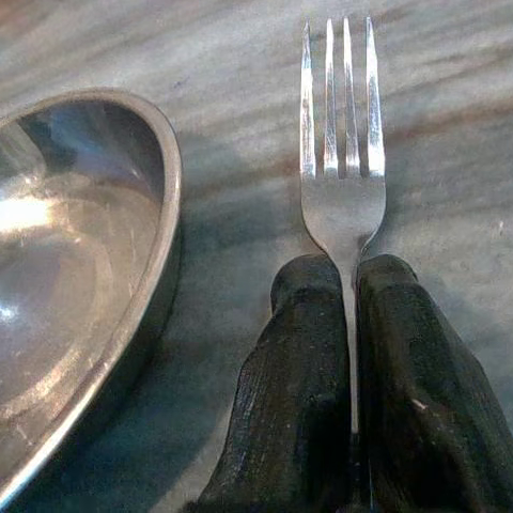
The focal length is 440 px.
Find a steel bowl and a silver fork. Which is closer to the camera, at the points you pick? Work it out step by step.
Steel bowl: pixel (70, 182), depth ≈ 15.9 cm
Silver fork: pixel (342, 203), depth ≈ 12.6 cm
Comparison: 12.6 < 15.9
Closer: silver fork
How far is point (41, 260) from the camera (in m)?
0.152
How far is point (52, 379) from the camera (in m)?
0.120
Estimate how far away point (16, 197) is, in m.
0.163
